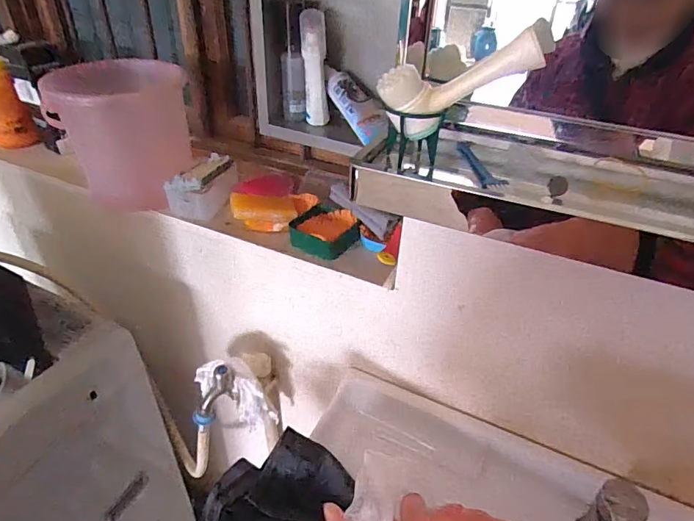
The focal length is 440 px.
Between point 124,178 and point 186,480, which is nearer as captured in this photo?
point 124,178

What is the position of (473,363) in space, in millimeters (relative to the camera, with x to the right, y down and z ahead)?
(172, 140, 603)

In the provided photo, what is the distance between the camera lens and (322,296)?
0.629 meters

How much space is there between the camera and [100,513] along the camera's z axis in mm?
727

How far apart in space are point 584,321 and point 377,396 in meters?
0.321

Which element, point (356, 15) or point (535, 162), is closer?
point (535, 162)

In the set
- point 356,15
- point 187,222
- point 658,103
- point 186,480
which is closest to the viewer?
point 356,15

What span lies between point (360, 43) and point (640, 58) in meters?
0.461

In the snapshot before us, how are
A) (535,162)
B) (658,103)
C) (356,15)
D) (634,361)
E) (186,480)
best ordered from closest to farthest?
(535,162) < (634,361) < (356,15) < (658,103) < (186,480)

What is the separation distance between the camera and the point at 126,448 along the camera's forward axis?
0.732 metres

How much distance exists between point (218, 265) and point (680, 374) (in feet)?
2.015

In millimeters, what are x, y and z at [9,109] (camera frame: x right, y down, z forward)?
(-519, -233, 681)

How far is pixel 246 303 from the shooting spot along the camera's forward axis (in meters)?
0.715

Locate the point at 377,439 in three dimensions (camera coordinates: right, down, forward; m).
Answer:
(0.045, 0.263, 0.654)

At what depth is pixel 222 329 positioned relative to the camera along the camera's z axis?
0.778m

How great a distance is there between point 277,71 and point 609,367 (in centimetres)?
54.2

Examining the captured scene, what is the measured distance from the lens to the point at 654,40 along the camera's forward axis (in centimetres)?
67.0

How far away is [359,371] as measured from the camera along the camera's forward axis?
0.681 metres

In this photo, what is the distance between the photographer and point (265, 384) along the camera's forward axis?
78.2 centimetres

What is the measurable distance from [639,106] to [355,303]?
0.575 metres

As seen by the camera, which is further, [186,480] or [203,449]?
[186,480]

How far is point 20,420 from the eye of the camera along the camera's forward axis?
21.26 inches

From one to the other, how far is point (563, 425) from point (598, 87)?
0.559 meters
